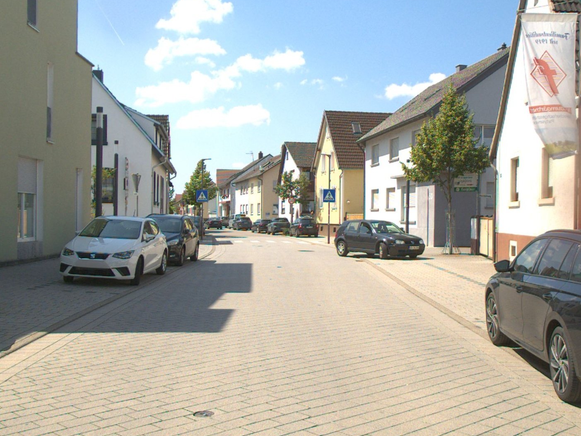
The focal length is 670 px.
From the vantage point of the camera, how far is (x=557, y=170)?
1664cm

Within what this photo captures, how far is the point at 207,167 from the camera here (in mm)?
52410

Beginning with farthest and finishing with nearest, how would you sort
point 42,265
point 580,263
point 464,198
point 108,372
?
1. point 464,198
2. point 42,265
3. point 108,372
4. point 580,263

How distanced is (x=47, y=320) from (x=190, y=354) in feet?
11.1

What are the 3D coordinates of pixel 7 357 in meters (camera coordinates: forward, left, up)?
(7.42, 3.13, -1.48)

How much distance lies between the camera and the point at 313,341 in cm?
839

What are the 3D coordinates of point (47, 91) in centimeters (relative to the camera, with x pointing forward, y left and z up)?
(2059, 746, 369)

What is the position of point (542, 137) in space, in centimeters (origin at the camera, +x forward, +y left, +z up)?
(1500, -565, 172)

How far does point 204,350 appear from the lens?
25.3 feet

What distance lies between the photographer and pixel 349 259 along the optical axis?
84.8 ft

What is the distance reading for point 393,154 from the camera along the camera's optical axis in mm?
41814

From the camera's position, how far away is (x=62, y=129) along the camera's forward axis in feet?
71.3

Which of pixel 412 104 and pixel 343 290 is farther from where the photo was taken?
pixel 412 104

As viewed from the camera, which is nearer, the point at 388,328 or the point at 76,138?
the point at 388,328

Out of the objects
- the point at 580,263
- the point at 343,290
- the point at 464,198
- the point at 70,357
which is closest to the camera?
the point at 580,263

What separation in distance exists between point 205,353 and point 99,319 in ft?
10.4

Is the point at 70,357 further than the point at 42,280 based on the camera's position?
No

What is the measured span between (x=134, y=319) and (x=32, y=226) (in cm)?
1151

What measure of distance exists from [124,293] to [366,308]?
5.08 m

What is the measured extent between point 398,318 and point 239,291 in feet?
14.5

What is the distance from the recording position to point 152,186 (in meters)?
37.1

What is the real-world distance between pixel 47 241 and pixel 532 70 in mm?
14569

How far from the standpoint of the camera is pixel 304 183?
58346mm
